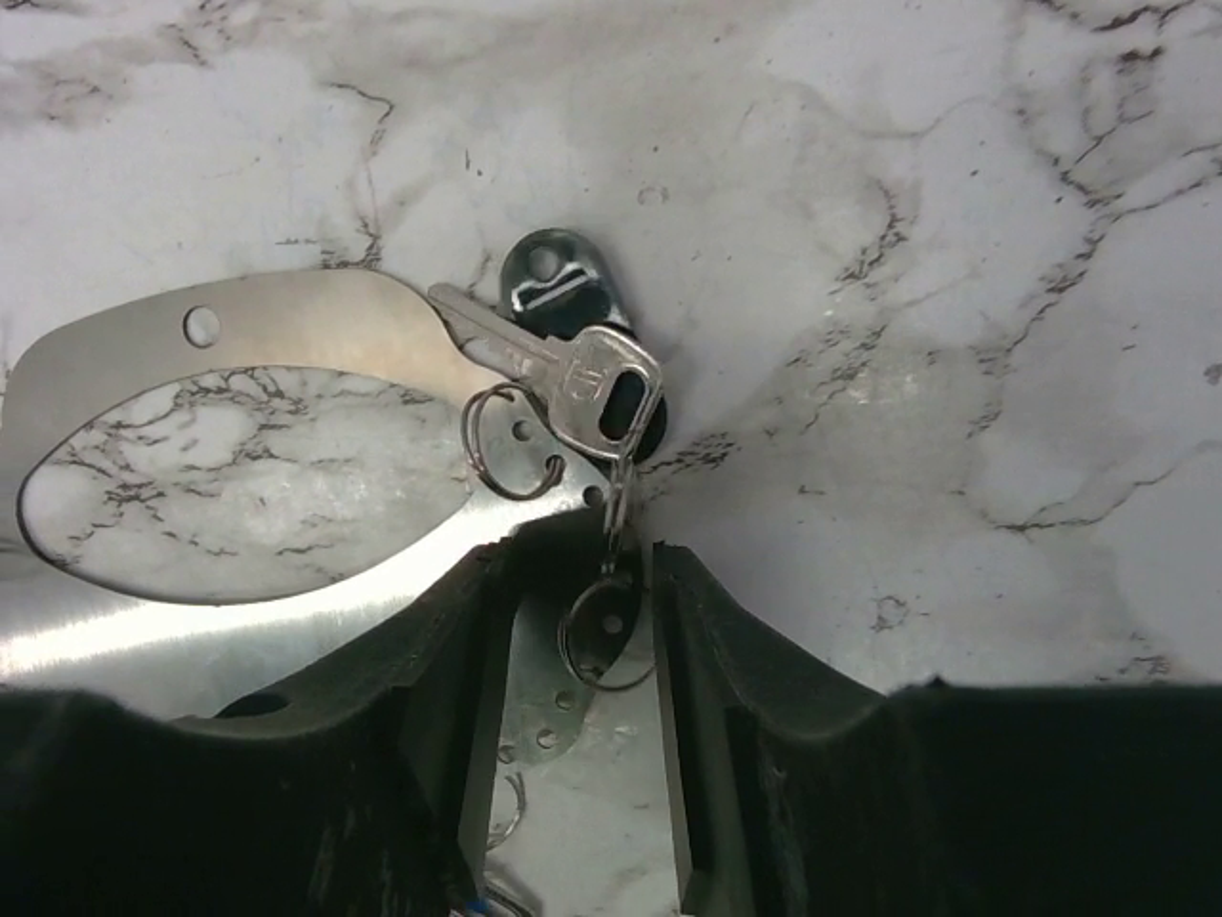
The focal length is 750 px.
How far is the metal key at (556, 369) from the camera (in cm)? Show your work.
Physical span ≈ 4.9 cm
Endpoints: (438, 310), (650, 416)
Span in the image = √((650 − 438)² + (416 − 310)²) = 237 px
Depth = focal length × physical span / span in the image = 750 × 4.9 / 237 = 15.5 cm
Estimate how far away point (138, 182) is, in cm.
15.9
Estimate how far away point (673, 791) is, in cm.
15.1
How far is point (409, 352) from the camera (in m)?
0.16
